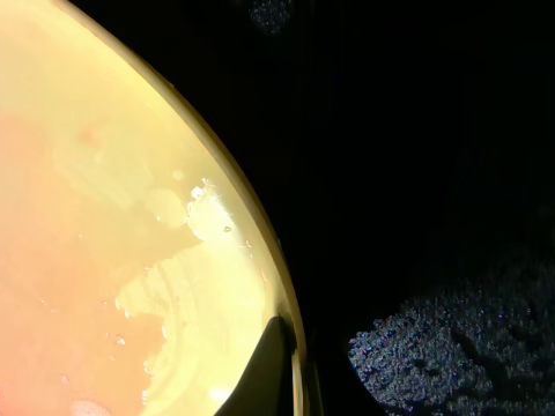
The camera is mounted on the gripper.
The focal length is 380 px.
Work out how much farther the spot at pixel x=52, y=247 lies from the camera than the spot at pixel x=526, y=244 does.
1) 13 mm 2) 26 mm 3) 102 mm 4) 52 mm
2) 26 mm
Quick one: depth of the spot at pixel x=478, y=267?
1) 38 mm 2) 26 mm 3) 84 mm 4) 57 mm
3) 84 mm
i need the depth for the spot at pixel x=176, y=205
1) 64 mm 2) 89 mm 3) 125 mm
2) 89 mm
How far away does the spot at pixel x=72, y=163 sit from the point where this was shot?
1) 172 mm 2) 93 mm
2) 93 mm
Is distance camera to the spot at pixel x=264, y=373 smaller than 30 mm?
1) Yes 2) No
2) No
How far is the spot at pixel x=512, y=261 from where the picture was taken?
1) 81 mm 2) 23 mm 3) 43 mm 4) 12 mm
1) 81 mm
Compute the norm of the vector from the spot at pixel x=526, y=244 to the spot at pixel x=72, y=163.
1) 39 mm 2) 64 mm 3) 107 mm 4) 178 mm
3) 107 mm
What's the distance between the spot at pixel x=52, y=247 and the spot at pixel x=264, y=373?
1) 74 mm 2) 149 mm
1) 74 mm
